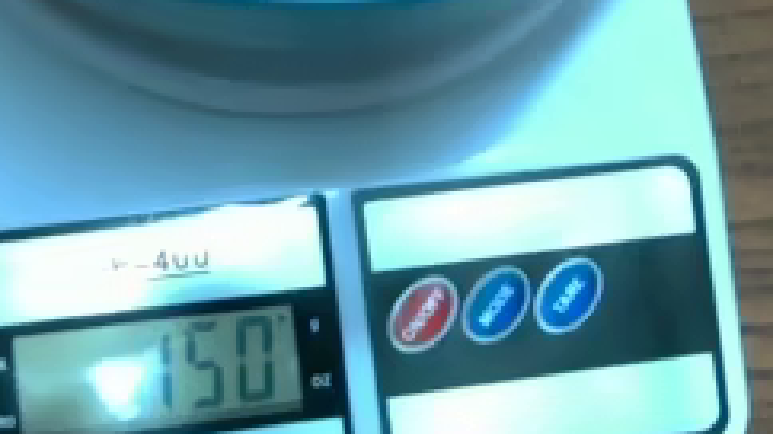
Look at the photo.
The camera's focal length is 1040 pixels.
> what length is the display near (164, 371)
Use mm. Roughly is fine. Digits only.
51
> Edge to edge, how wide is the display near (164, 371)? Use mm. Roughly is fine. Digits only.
20
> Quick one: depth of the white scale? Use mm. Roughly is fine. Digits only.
196
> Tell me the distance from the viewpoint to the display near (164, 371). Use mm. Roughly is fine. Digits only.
193
